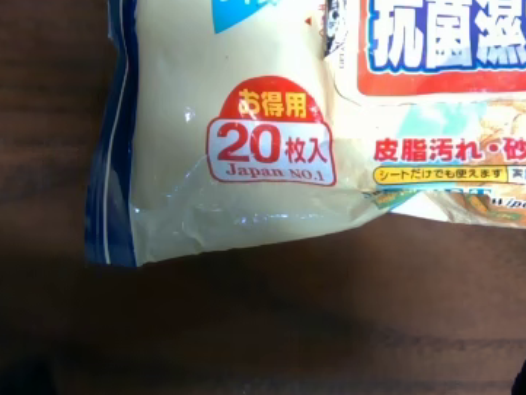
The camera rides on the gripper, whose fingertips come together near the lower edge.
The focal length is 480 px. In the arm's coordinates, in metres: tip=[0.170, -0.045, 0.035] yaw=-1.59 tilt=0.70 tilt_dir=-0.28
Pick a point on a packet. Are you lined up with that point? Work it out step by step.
Packet: pixel (469, 88)
Where the gripper would land if lowered vertically: (241, 361)
Offset right in the picture ≈ 0.057 m
Offset up in the picture ≈ 0.076 m
Picture right, in the arm's axes = (cos(yaw), sin(yaw)) = (cos(-1.59), sin(-1.59)) = (-0.019, -1.000)
Picture up, in the arm's axes = (-sin(yaw), cos(yaw)) = (1.000, -0.019)
Move = offset right × picture right + offset up × picture up = 0.057 × (-0.019, -1.000) + 0.076 × (1.000, -0.019) = (0.075, -0.058) m
New position = tip + move = (0.170, -0.045) + (0.075, -0.058) = (0.245, -0.103) m
Length of the move = √(0.075² + (-0.058)²) = 0.095 m
Lined up (within 0.02 m)? 0.095 ≥ 0.02, so no
